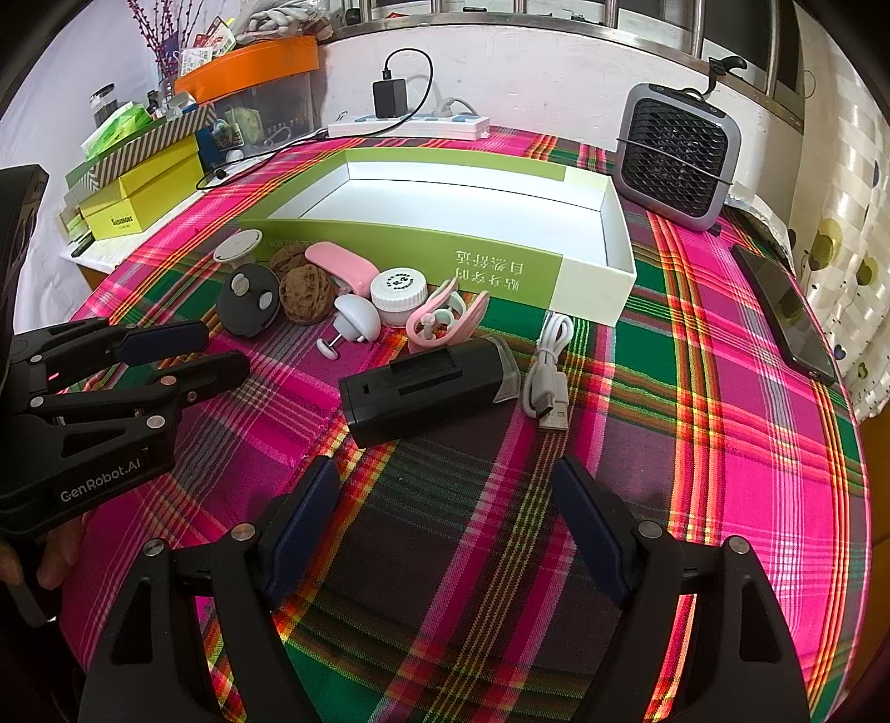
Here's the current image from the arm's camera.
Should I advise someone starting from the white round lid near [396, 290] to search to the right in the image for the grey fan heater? Yes
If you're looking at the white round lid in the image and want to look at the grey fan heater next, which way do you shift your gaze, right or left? Right
